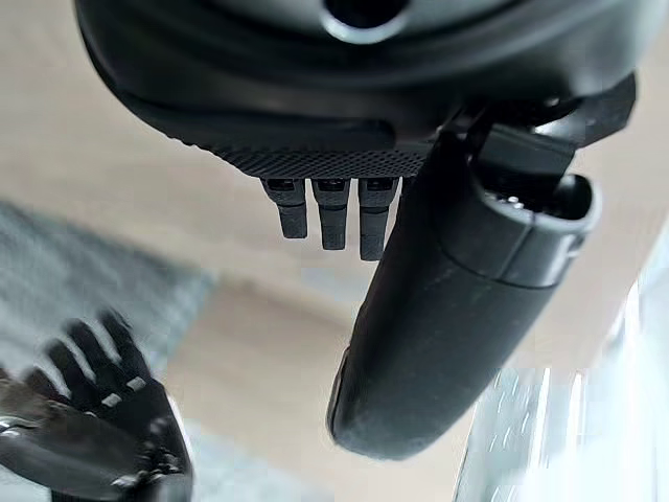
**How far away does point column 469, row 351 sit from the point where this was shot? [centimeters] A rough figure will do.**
6 centimeters

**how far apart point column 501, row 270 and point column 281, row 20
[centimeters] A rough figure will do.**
5 centimeters

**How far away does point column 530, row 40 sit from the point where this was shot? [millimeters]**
39 millimeters

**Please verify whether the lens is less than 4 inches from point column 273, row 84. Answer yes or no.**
Yes

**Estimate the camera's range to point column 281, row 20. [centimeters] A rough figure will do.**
4 centimeters

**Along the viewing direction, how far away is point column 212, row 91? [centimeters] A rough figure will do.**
5 centimeters

